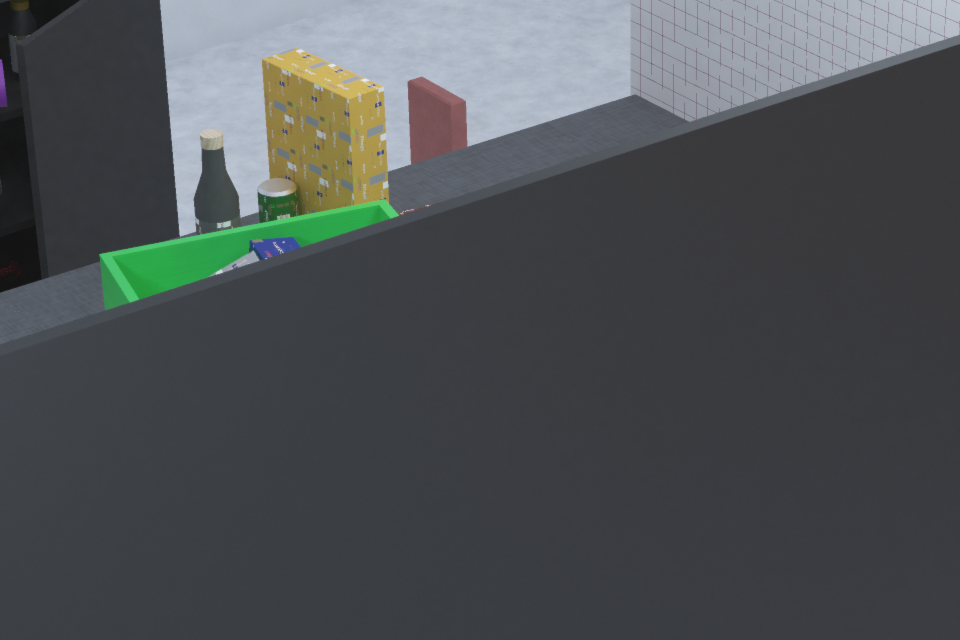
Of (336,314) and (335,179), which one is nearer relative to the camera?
(336,314)

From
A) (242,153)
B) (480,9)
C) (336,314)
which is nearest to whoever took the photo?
(336,314)

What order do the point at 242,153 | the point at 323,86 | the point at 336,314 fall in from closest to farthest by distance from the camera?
1. the point at 336,314
2. the point at 323,86
3. the point at 242,153

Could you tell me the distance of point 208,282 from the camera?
106.03 inches

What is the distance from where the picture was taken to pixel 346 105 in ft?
11.988

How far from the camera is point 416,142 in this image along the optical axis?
217.62 inches

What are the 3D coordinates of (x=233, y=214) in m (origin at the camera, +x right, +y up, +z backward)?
(-0.326, 0.140, -3.734)

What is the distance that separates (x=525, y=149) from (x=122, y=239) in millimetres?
845

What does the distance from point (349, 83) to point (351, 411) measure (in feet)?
3.068

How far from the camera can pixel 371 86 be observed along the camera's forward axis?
3679mm

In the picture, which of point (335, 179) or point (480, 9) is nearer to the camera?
point (335, 179)

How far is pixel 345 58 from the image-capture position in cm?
685.8

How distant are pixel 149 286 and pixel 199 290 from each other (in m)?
0.898

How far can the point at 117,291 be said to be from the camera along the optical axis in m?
3.472

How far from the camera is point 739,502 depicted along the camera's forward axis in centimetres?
324.0

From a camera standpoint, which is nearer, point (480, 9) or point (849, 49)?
point (849, 49)

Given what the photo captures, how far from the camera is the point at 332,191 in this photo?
3.745 meters

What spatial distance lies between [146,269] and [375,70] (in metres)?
3.284

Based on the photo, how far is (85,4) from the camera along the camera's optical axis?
4.458 metres

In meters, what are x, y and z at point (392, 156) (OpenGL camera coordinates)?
(-0.197, 0.368, -6.347)

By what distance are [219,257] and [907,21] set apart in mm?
977

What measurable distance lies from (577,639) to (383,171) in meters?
0.825

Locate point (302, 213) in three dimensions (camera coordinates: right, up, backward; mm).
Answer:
(-240, 144, -3819)
